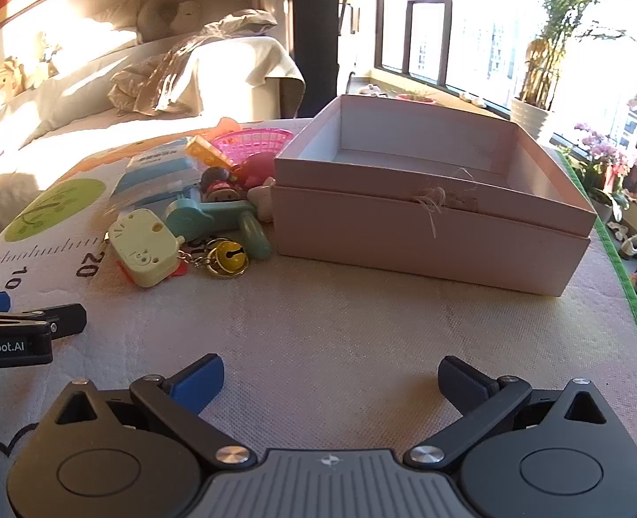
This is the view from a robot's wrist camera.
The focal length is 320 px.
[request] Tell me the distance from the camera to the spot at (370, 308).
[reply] 7.2 inches
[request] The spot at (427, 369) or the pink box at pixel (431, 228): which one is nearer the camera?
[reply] The spot at (427, 369)
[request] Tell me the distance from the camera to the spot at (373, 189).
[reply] 6.6 inches
